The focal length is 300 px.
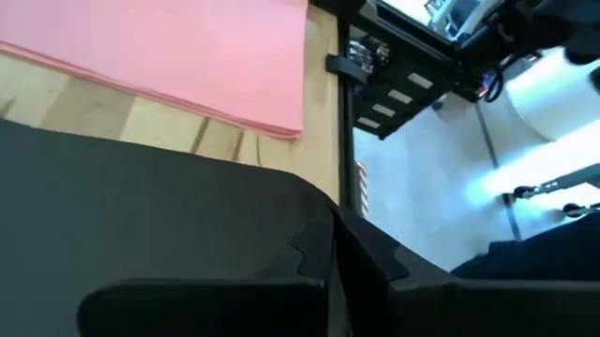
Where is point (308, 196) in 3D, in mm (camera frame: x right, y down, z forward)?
(6, 22, 269)

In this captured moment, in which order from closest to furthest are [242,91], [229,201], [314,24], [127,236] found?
[127,236]
[229,201]
[242,91]
[314,24]

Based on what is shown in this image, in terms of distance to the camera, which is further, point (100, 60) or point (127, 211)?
point (100, 60)

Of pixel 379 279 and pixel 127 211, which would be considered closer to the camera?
pixel 379 279

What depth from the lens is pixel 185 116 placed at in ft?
0.87

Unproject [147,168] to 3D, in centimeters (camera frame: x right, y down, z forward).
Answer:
(-11.7, -0.2, 22.9)

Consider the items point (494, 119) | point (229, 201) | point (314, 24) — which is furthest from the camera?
point (494, 119)

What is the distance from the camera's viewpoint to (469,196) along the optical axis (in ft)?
4.95

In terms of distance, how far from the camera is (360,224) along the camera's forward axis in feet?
0.30

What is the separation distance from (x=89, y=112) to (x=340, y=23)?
1.091 ft

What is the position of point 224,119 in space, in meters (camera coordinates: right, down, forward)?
(-0.070, -0.047, 0.274)

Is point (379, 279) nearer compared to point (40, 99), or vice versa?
point (379, 279)

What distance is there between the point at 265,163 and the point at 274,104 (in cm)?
6.6

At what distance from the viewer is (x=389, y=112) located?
1.732ft

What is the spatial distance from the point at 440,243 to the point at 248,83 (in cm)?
121.8

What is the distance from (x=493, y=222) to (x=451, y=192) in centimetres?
27.8

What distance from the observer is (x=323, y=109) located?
1.061 ft

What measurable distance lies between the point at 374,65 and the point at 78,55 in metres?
0.38

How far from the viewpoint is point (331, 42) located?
0.39 metres

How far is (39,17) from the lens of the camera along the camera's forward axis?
244 mm

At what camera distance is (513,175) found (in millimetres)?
1807

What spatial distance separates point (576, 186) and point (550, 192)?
6.33 inches

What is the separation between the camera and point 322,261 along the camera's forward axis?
6.7 cm
